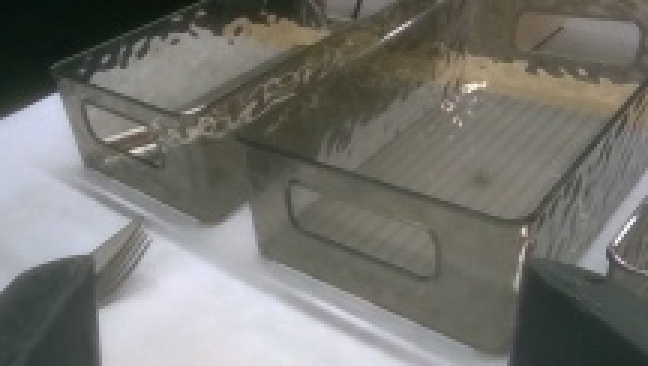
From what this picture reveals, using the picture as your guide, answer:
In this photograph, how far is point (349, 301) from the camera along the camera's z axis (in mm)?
334

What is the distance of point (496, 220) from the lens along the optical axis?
0.853 ft

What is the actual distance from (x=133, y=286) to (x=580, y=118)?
31.7 cm

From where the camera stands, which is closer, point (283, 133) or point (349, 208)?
point (283, 133)

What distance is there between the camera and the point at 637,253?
0.865 feet

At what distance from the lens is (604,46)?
0.467 meters

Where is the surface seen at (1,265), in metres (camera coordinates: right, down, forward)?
(-0.201, 0.051, 0.384)

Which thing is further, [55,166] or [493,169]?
[55,166]

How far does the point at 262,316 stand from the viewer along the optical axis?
1.081 feet

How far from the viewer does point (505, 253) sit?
0.871 ft

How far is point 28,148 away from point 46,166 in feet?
0.134

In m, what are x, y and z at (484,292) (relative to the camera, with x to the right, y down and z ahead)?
(0.067, 0.047, 0.281)

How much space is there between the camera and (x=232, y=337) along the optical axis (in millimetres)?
318

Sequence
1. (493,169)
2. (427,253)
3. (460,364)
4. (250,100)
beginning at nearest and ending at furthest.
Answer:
1. (460,364)
2. (427,253)
3. (250,100)
4. (493,169)

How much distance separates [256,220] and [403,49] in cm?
16.3

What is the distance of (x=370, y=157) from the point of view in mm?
448

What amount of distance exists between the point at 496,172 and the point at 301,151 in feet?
0.418

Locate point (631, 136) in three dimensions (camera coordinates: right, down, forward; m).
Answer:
(0.153, -0.022, 0.353)

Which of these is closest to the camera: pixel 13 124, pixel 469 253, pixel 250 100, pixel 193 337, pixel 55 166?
pixel 469 253

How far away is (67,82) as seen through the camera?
42.8cm

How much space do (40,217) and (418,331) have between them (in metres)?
0.267

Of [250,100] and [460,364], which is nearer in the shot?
[460,364]

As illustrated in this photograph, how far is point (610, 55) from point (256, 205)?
0.887ft
